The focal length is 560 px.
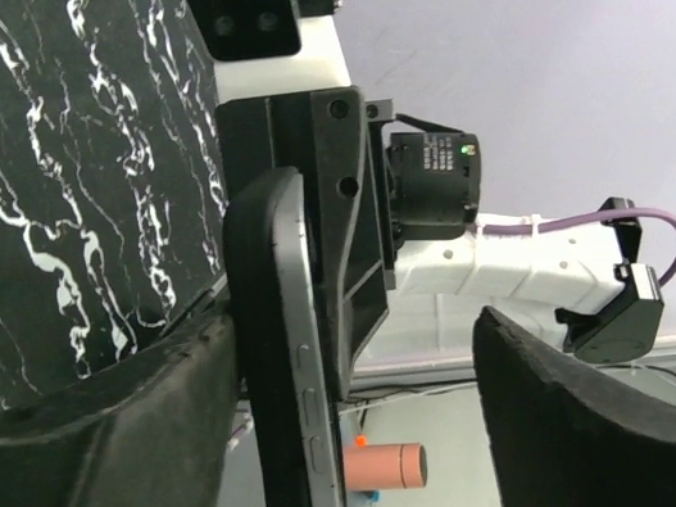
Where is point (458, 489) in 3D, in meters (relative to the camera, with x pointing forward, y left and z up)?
(1.175, -0.259, -0.504)

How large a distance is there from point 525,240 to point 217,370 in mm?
313

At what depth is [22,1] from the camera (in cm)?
39.6

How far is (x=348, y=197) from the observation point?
214 mm

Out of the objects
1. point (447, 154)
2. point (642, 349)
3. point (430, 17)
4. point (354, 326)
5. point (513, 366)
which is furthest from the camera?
point (430, 17)

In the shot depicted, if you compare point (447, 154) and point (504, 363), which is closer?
point (504, 363)

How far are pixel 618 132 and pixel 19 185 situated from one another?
0.63 m

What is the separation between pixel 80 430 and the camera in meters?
0.07

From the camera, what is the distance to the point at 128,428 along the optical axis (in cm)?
8.0

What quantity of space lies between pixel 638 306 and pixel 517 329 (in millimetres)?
318

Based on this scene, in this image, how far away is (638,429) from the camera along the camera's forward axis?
6.5cm

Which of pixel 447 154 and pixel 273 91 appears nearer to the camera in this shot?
pixel 273 91

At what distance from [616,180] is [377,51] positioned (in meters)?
0.34

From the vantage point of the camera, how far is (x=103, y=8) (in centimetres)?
48.1

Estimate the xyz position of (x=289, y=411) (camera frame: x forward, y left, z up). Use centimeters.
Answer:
(14.3, 1.2, -4.0)

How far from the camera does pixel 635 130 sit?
655 millimetres

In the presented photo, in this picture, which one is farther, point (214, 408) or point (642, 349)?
point (642, 349)

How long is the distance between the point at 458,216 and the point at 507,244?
0.08 m

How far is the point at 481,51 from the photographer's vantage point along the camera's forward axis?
0.65m

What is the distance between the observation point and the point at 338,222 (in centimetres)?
21.0

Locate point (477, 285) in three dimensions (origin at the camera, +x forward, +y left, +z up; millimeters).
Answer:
(397, -102, -23)

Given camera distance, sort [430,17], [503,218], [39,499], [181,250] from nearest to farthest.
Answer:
[39,499], [503,218], [181,250], [430,17]

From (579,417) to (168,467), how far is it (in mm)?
67
